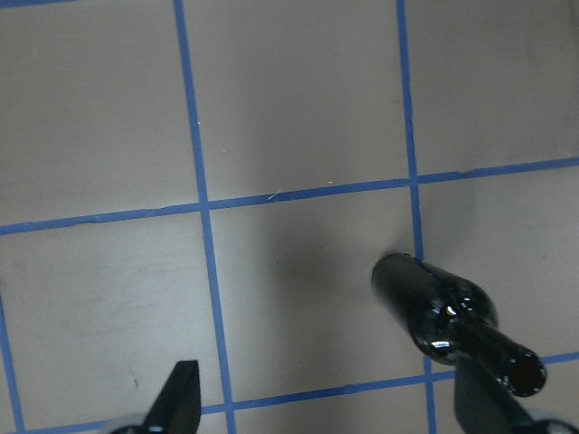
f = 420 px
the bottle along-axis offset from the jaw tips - 0.16 metres
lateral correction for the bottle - 0.11 metres to the right
